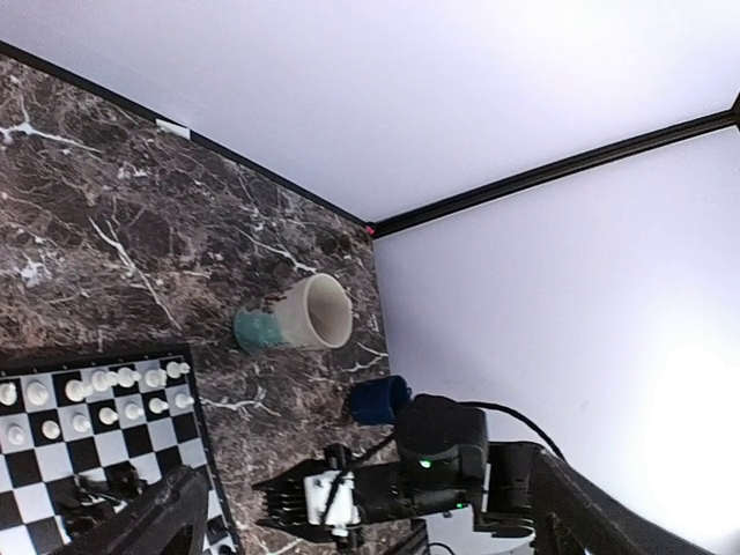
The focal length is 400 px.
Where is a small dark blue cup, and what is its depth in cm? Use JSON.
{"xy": [376, 399], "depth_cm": 66.5}
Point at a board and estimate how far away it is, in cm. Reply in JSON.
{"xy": [39, 468], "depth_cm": 23.9}
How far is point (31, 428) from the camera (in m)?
0.246
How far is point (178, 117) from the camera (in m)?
0.512
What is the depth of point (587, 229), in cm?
75.4
